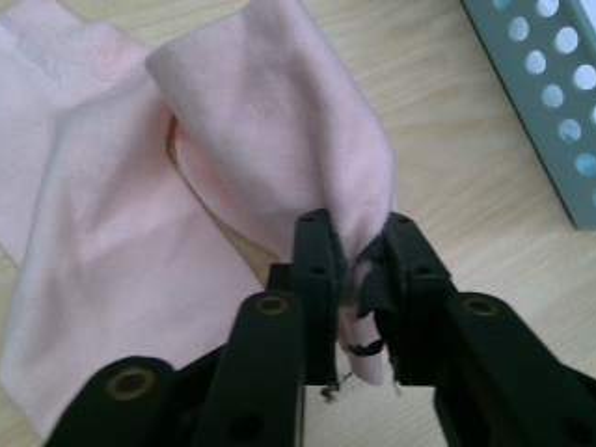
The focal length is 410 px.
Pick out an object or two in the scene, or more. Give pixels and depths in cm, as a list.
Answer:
- basket wall (595, 140): 14.5 cm
- pink sock (110, 213): 14.2 cm

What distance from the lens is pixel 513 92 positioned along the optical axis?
172mm

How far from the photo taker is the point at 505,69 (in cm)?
17.1

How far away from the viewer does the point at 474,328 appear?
0.06 meters

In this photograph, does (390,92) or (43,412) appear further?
(390,92)

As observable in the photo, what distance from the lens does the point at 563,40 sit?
0.14 metres

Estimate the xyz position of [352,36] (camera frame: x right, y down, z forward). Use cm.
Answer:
(2.3, -7.9, 16.9)

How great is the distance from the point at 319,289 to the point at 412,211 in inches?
3.85

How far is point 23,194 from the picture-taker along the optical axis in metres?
0.14

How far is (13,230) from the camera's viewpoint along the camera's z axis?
0.14 metres

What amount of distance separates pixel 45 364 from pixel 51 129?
8.0 centimetres

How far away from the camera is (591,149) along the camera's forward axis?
0.486 feet

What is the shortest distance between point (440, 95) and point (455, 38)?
0.03 m

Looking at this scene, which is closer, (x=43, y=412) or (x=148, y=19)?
(x=43, y=412)

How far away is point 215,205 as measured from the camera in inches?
5.40

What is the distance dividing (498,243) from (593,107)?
6.1cm

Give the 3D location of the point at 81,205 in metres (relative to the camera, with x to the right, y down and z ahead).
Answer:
(-0.072, -0.006, 0.138)
